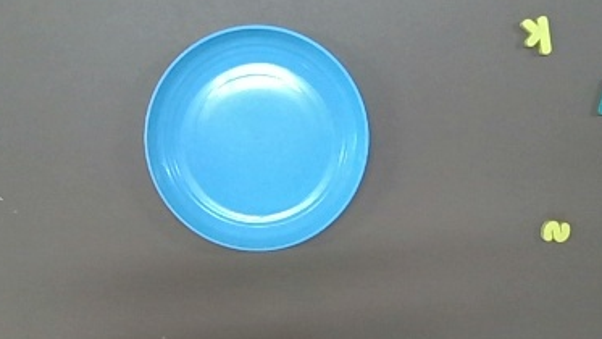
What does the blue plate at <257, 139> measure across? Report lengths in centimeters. Around 19.7 cm across.
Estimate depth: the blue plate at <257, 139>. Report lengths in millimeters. 567 mm.
